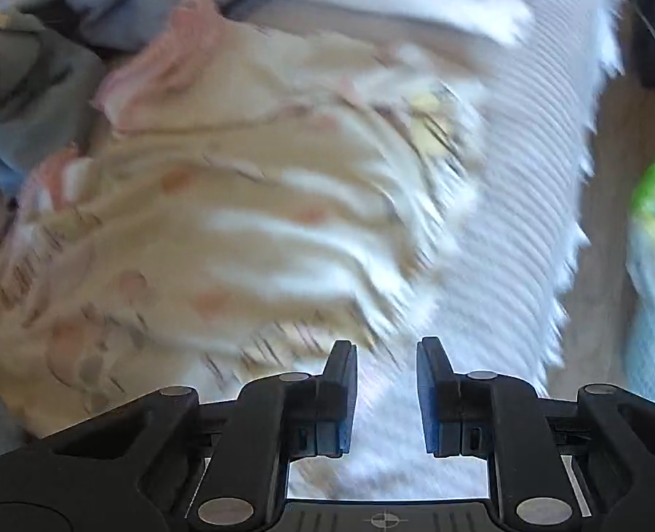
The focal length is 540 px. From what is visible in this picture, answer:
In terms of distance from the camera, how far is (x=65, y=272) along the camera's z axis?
369 millimetres

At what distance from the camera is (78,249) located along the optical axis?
37.2 cm

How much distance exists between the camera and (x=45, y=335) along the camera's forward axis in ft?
1.156

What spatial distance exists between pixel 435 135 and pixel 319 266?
0.110 meters

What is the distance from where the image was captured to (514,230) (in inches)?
13.03

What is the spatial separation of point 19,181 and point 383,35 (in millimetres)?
346

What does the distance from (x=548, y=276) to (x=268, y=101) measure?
239mm

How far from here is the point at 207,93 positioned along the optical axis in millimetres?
418

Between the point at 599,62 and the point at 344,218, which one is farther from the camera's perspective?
the point at 599,62

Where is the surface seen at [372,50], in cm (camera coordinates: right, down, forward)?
(3.3, -16.4, 39.1)

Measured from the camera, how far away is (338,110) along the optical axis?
0.364 metres

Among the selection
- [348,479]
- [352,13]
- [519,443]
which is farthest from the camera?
[352,13]

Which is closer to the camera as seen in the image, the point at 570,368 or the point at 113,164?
the point at 113,164

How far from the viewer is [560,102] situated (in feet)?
1.266

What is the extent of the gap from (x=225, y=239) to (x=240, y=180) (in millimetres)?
44

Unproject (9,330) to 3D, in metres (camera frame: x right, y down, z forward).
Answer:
(-0.248, 0.054, 0.369)

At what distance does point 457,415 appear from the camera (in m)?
0.092

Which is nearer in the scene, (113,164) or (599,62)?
(113,164)

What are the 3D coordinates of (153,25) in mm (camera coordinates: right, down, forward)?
(-177, -230, 478)

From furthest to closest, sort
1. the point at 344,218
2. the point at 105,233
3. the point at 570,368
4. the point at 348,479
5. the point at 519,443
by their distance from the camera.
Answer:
1. the point at 570,368
2. the point at 105,233
3. the point at 344,218
4. the point at 348,479
5. the point at 519,443

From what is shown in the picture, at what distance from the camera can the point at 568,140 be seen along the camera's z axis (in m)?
0.384

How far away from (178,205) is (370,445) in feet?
0.648

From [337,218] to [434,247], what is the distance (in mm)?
61
